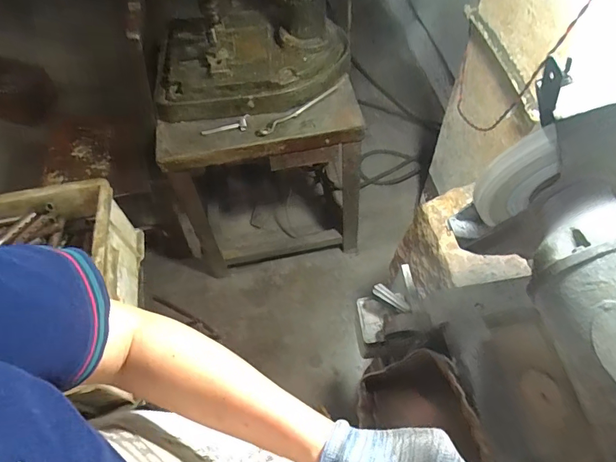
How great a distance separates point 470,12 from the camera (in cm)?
96.6

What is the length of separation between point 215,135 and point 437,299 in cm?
70.9

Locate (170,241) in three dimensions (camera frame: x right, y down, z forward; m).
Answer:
(-0.510, 0.040, 1.572)

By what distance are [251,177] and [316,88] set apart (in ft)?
2.56

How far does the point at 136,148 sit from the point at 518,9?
3.326ft

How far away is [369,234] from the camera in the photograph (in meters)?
1.67

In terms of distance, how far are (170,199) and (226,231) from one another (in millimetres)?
421

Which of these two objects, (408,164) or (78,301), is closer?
(78,301)

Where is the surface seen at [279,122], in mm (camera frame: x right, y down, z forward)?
(-71, -271, 1055)

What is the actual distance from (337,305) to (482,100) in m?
0.82

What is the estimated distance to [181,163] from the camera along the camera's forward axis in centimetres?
103.1

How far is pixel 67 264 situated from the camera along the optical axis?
0.983ft

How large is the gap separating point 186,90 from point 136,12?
22.0cm

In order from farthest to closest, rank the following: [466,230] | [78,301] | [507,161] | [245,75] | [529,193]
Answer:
1. [245,75]
2. [466,230]
3. [529,193]
4. [507,161]
5. [78,301]

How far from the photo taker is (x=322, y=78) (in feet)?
3.66

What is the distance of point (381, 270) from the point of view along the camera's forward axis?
1.49 metres

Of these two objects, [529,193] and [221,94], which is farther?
[221,94]

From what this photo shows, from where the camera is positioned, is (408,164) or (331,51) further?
(408,164)

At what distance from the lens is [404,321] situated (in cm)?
66.1

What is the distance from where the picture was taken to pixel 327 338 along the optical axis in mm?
1457

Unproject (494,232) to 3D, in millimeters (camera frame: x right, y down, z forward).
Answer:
(241, 3, 549)

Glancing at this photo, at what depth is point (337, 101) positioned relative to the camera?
1.11 meters

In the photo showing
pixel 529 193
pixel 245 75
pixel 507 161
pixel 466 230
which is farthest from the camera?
pixel 245 75
